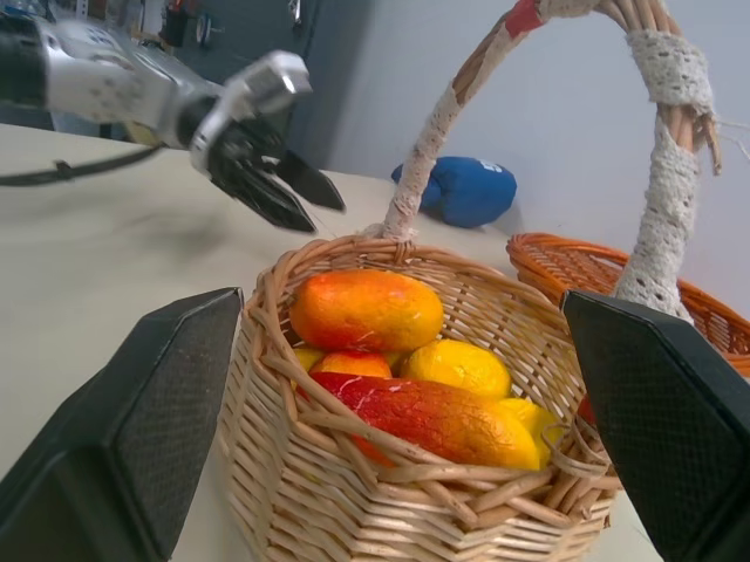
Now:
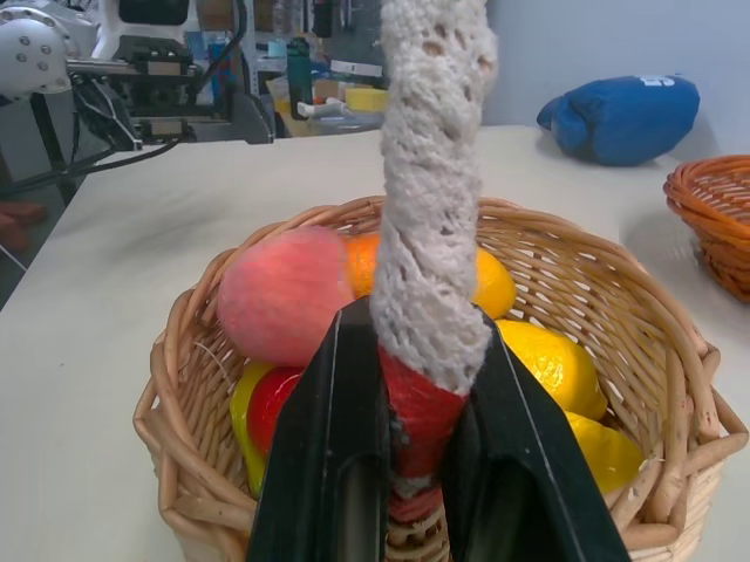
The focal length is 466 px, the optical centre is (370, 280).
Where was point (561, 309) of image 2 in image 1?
[476, 332]
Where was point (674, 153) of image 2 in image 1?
[495, 224]
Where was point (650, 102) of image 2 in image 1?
[487, 182]
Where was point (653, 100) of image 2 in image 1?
[488, 180]
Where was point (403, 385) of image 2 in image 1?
moved
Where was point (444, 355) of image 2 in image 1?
moved
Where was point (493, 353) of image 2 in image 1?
on the gripper
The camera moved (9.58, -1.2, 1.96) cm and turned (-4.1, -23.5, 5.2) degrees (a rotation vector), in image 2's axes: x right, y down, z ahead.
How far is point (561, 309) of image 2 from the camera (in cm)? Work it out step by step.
Match in image 1: (476, 332)
Lens distortion: small
Without the rotation = (476, 332) rotated by (4.1, 23.5, -5.2) degrees = (715, 284)
Parallax in x = 715 - 561 = 154 px
Pixels from centre = 715 - 370 = 345 px
Depth = (focal length · move right - pixels from centre · move ahead) / parallax = (466 · 9.58 - 345 · 1.96) / 154 = (4464.28 - 676.2) / 154 = 3788.08 / 154 = 24.6 cm
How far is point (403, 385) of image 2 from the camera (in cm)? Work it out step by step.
Match in image 1: it moved, so can't triangulate
Depth by eye ≈ 6.2 cm
